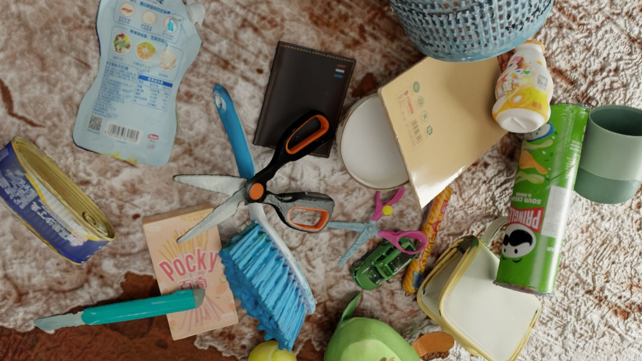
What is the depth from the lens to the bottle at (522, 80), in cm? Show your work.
Edges: (529, 40), (518, 133)
Physical size parallel to the image plane ≈ 11.2 cm
Apparent size = sqrt((529 - 518)^2 + (133 - 40)^2) = 94 px
Focal length ≈ 570 px
Distance = focal length * physical size / apparent size = 570 * 11.2 / 94 = 67.9 cm
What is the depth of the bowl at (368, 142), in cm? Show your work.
Edges: (355, 102), (388, 190)
Physical size parallel to the image plane ≈ 11.1 cm
Apparent size = sqrt((388 - 355)^2 + (190 - 102)^2) = 94 px
Distance = focal length * physical size / apparent size = 570 * 11.1 / 94 = 67.3 cm
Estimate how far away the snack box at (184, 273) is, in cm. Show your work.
Edges: (175, 210), (207, 331)
Physical size parallel to the image plane ≈ 15.1 cm
Apparent size = sqrt((207 - 175)^2 + (331 - 210)^2) = 125 px
Distance = focal length * physical size / apparent size = 570 * 15.1 / 125 = 68.9 cm
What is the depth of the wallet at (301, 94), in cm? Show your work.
Edges: (298, 45), (272, 148)
Physical size parallel to the image plane ≈ 12.4 cm
Apparent size = sqrt((298 - 272)^2 + (148 - 45)^2) = 106 px
Distance = focal length * physical size / apparent size = 570 * 12.4 / 106 = 66.7 cm
